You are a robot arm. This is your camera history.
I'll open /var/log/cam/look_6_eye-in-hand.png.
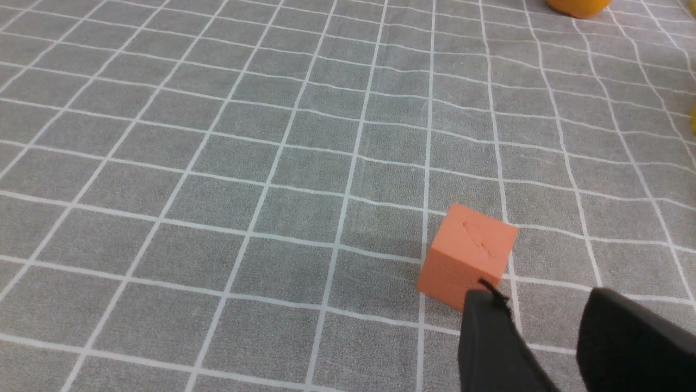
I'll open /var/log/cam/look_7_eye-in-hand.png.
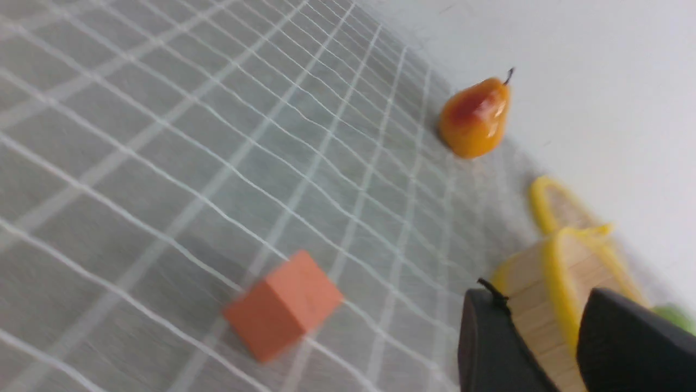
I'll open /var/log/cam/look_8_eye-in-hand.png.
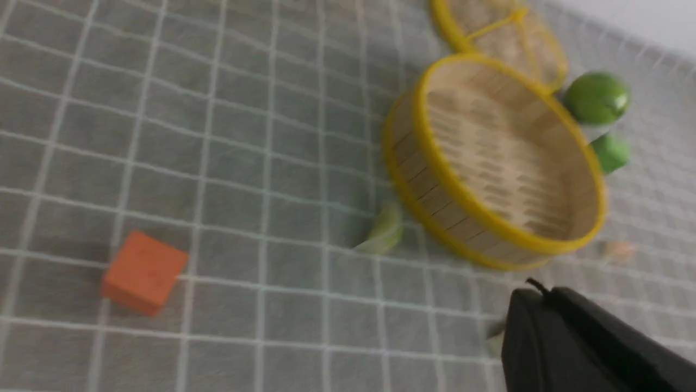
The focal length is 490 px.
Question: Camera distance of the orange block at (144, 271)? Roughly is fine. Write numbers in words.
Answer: two hundred seventy-six millimetres

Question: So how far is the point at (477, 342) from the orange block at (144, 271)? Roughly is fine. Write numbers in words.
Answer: two hundred fifty-four millimetres

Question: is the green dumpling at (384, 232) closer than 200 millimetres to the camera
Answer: no

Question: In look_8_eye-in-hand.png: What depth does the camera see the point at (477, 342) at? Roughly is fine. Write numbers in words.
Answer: three hundred ninety millimetres

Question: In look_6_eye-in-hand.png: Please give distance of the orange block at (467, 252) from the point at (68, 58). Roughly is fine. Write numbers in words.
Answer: three hundred eight millimetres

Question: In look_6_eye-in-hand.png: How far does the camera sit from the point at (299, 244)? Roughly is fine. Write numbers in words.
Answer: two hundred fifty-six millimetres

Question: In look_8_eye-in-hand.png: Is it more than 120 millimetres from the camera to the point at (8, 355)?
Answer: yes

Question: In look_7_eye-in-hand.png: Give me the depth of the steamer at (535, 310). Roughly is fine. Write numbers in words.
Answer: four hundred one millimetres

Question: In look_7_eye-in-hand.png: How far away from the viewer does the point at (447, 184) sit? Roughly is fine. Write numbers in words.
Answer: five hundred fifty-one millimetres

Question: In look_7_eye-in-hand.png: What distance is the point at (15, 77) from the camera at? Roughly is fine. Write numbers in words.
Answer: two hundred forty-two millimetres

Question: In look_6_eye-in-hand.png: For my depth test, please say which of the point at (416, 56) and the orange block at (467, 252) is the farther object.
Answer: the point at (416, 56)

